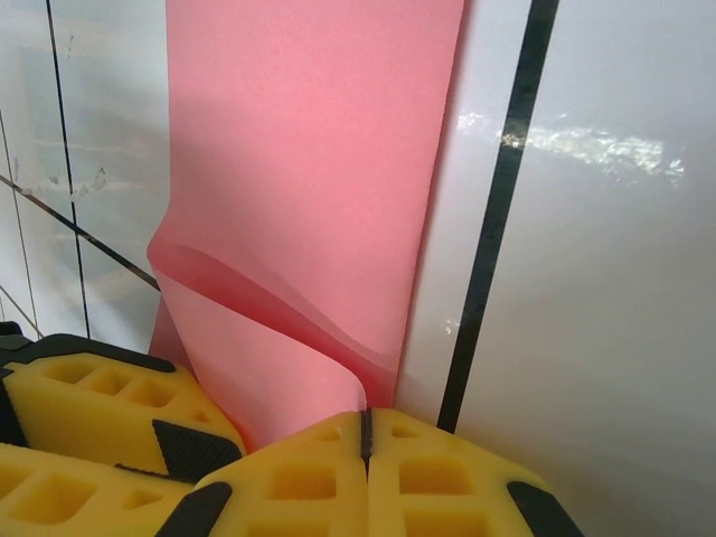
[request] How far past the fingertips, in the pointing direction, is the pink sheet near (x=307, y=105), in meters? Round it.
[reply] 0.03 meters
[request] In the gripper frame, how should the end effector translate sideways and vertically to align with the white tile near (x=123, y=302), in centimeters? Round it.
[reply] Left: 10 centimeters, down: 2 centimeters
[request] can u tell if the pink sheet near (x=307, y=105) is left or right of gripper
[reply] Left
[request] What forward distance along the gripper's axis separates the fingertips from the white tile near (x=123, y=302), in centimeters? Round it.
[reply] 9 centimeters
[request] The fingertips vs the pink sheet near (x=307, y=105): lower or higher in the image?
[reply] Lower
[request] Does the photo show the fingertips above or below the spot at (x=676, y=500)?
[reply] Above
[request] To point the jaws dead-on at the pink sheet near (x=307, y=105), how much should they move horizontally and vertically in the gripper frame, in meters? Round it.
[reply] Left: 0.01 meters, up: 0.06 meters
